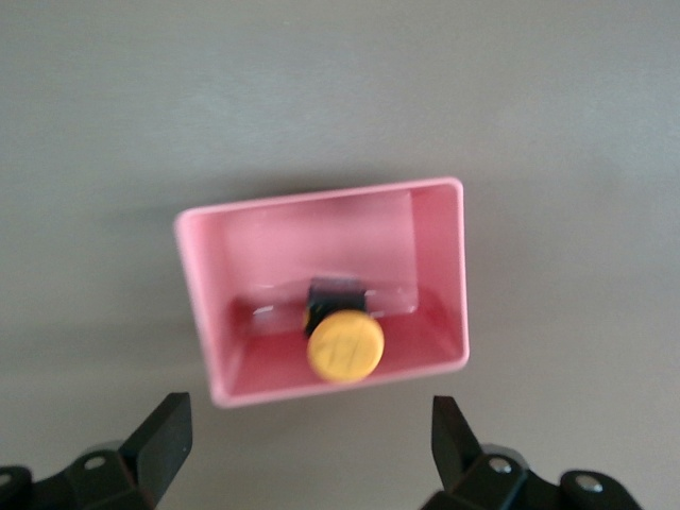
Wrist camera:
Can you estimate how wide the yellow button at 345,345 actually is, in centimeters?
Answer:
3.9 centimeters.
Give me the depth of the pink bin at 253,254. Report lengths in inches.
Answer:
10.9 inches.
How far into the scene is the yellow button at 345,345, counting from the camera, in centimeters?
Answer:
21.4 centimeters.
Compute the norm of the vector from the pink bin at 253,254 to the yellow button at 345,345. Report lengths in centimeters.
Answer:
10.0 centimeters.
